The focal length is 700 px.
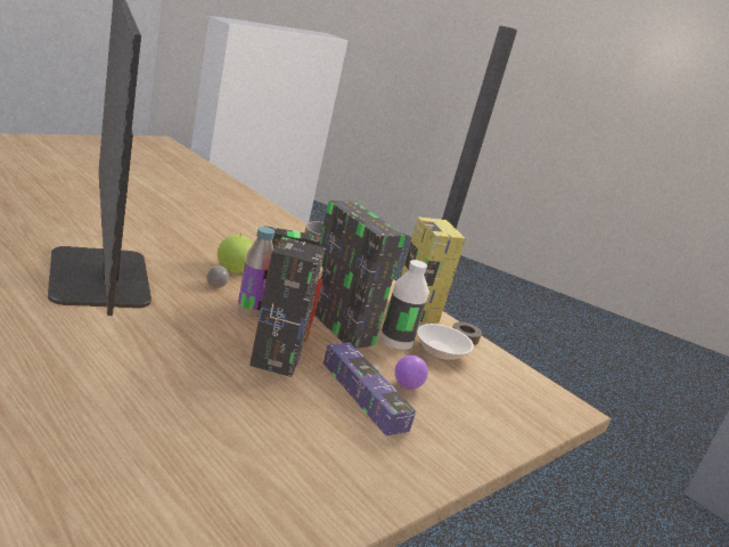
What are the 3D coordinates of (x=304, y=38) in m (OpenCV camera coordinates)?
(-0.206, -0.809, 2.407)

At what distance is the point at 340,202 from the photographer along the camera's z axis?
127.3cm

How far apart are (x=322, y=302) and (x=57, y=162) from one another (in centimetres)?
90.4

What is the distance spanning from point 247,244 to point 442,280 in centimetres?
39.2

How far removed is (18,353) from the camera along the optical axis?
3.280 ft

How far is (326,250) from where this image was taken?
1.281 meters

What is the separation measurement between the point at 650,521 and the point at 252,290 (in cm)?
174.7

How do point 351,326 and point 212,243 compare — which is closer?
point 351,326

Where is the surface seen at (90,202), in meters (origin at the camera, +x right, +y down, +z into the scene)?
(-0.623, -0.162, 1.571)

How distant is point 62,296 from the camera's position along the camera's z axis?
3.779 ft

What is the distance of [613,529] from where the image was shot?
223.9 cm

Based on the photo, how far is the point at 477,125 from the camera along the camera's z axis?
2.523 metres

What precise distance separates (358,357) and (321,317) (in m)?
0.182

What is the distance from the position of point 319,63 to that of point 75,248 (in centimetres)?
142.6

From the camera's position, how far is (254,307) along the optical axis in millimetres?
1257

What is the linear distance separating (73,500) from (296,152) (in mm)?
1964

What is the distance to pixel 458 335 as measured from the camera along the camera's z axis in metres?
1.342

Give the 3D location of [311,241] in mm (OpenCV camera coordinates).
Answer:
(-108, -66, 1429)

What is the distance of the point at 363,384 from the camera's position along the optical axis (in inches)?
42.39
